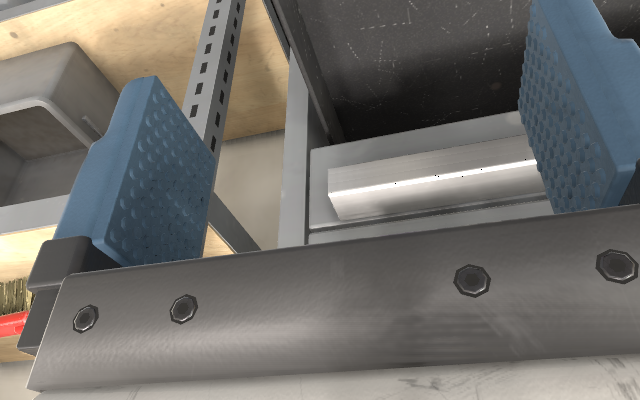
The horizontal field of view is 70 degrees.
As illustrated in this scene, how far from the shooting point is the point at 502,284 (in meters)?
0.06

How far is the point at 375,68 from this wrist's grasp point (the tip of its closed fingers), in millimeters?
293

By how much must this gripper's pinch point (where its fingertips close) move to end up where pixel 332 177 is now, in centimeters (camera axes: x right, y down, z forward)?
(0.2, 1.5, 19.0)

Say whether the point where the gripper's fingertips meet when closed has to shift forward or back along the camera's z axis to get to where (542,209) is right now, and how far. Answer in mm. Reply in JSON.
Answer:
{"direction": "forward", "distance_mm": 170}

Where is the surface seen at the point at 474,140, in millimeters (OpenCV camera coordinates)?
(117, -45, 343)

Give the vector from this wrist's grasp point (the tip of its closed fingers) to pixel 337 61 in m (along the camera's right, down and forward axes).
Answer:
(0.009, -0.091, 0.271)

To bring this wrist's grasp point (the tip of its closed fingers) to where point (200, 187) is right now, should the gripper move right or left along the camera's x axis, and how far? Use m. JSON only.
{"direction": "left", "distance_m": 0.043}

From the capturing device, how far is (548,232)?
0.205 feet

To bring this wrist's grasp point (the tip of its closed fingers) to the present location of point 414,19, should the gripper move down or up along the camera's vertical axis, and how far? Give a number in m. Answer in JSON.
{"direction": "up", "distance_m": 0.114}

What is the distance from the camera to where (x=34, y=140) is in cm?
110.7

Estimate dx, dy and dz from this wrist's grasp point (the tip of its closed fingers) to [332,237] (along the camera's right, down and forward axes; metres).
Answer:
(0.002, 0.058, 0.203)

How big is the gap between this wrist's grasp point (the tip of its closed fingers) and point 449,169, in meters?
0.18

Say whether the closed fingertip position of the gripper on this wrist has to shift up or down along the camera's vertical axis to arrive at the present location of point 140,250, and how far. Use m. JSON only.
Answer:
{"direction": "down", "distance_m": 0.042}

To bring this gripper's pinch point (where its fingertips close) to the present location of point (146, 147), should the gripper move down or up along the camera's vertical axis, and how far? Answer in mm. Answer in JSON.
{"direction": "down", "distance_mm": 18}

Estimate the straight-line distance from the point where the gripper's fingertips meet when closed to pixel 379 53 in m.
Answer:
0.28

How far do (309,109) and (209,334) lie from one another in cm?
36.7

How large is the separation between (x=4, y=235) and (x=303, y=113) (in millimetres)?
367

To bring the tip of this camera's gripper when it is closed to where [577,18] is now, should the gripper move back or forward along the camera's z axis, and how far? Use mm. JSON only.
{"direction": "back", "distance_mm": 35}

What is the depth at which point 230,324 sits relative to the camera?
0.221 ft

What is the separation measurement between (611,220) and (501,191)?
25.7 centimetres
